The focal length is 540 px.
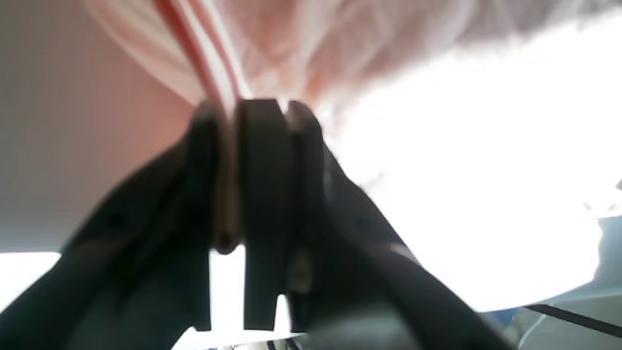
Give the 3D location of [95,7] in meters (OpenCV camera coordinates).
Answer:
(-0.059, -0.046, 0.140)

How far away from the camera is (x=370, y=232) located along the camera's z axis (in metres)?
0.086

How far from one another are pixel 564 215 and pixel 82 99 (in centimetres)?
20.1

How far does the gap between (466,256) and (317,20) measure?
0.109m

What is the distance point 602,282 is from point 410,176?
12.0cm

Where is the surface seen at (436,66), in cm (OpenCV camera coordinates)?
(4.5, -4.0, 20.5)

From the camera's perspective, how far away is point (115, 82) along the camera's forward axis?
146mm

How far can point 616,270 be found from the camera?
264 mm

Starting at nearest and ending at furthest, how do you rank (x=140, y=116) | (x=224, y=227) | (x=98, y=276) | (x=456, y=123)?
(x=98, y=276)
(x=224, y=227)
(x=140, y=116)
(x=456, y=123)

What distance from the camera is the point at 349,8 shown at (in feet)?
0.613

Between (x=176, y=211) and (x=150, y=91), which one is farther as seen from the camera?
(x=150, y=91)

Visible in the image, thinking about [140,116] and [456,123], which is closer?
[140,116]

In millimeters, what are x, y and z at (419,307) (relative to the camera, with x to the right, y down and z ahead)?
(14, 17, 71)

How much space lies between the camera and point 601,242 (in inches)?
10.18

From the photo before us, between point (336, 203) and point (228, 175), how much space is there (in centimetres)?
2.3

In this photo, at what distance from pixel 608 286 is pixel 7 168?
256 mm

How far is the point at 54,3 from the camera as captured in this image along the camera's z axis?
0.136 metres

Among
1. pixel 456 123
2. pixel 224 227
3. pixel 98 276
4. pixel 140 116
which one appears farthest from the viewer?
pixel 456 123

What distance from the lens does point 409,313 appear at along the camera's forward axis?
2.77 inches

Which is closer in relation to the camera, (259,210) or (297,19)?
(259,210)

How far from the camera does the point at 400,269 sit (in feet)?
0.257

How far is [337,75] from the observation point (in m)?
0.185

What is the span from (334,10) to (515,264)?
0.420ft
